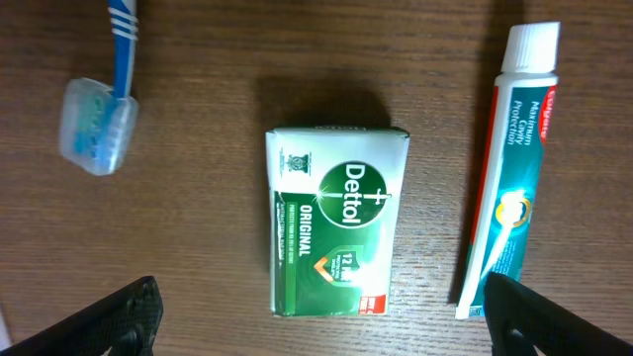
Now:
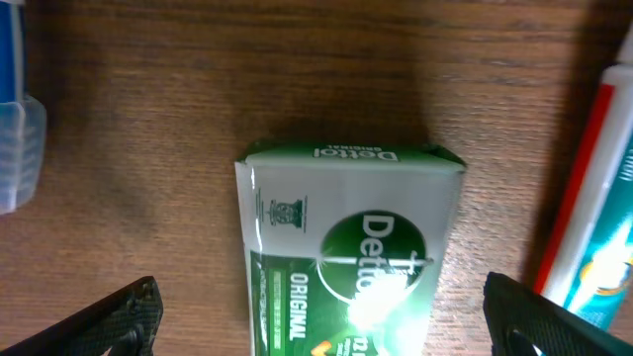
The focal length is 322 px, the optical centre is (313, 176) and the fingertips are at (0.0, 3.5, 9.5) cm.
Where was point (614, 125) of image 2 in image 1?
[501, 109]
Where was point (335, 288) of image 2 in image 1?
[329, 215]
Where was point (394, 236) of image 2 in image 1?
[365, 178]
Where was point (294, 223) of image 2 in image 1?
[303, 170]
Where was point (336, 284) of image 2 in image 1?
[330, 212]
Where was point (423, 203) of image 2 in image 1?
[382, 156]
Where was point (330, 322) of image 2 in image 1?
[326, 242]
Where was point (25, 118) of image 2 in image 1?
[129, 108]
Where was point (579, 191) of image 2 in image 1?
[488, 155]
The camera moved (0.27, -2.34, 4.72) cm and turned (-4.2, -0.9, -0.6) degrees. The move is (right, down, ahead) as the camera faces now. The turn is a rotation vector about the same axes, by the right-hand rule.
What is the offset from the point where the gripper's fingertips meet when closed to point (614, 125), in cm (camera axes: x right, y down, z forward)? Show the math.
Same point in image 1: (501, 109)
Lens distortion: small
Corrected for the turn = (501, 109) rotated by (4.2, 0.9, 0.6) degrees = (512, 85)
Parallax in x = 512 - 614 = -102 px
Pixels from centre = 512 - 313 = 199 px
Depth = (focal length * move right - pixels from centre * move ahead) / parallax = (322 * 0.27 - 199 * 4.72) / (-102) = (86.94 - 939.28) / (-102) = -852.34 / (-102) = 8.4 cm
Right of the camera = (x - centre x) * depth / focal length = (614 - 313) * 8.4 / 322 = 7.9 cm
Down from the camera = (y - centre y) * depth / focal length = (125 - 176) * 8.4 / 322 = -1.3 cm
Offset = (right, down, depth) - fingertips = (7.9, -1.3, 8.4) - (0.0, 3.5, 9.5) = (7.9, -4.8, -1.1) cm
If I closed now, would that point be between the fingertips? no
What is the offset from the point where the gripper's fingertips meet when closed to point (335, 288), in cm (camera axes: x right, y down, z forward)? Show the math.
Same point in image 1: (329, 215)
Lens distortion: small
Corrected for the turn = (329, 215) rotated by (4.2, 0.9, 0.6) degrees = (334, 191)
Parallax in y = 191 - 288 = -97 px
Pixels from centre = 191 - 176 = 15 px
Depth = (focal length * move down - pixels from centre * move ahead) / parallax = (322 * (-2.34) - 15 * 4.72) / (-97) = (-753.48 - 70.8) / (-97) = -824.28 / (-97) = 8.5 cm
Right of the camera = (x - centre x) * depth / focal length = (335 - 313) * 8.5 / 322 = 0.6 cm
Down from the camera = (y - centre y) * depth / focal length = (288 - 176) * 8.5 / 322 = 3.0 cm
Offset = (right, down, depth) - fingertips = (0.6, 3.0, 8.5) - (0.0, 3.5, 9.5) = (0.6, -0.5, -1.0) cm
If I closed now, would that point be between the fingertips? yes
